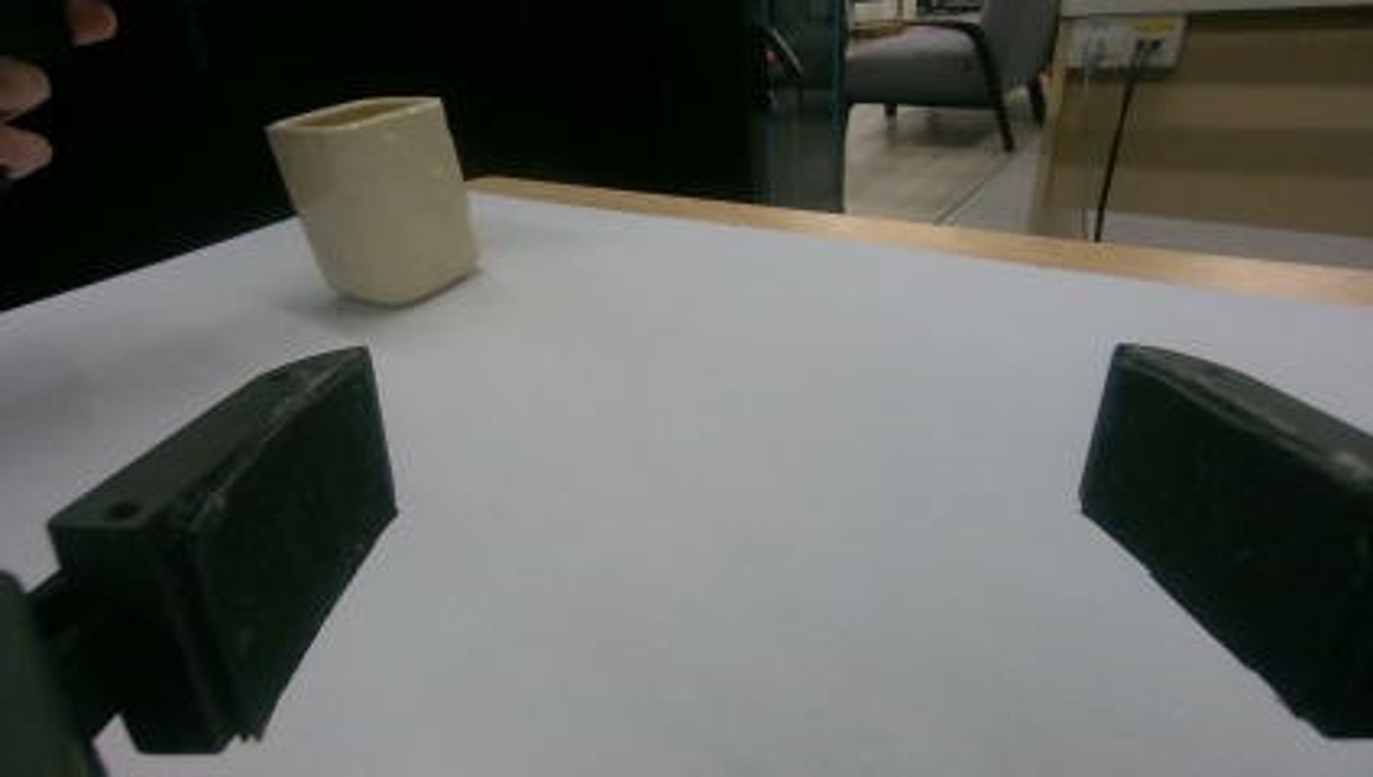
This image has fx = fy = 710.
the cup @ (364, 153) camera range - 38 centimetres.
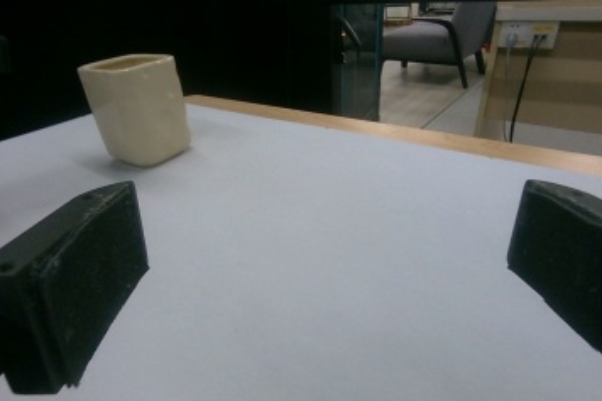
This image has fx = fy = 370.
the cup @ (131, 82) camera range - 37 centimetres.
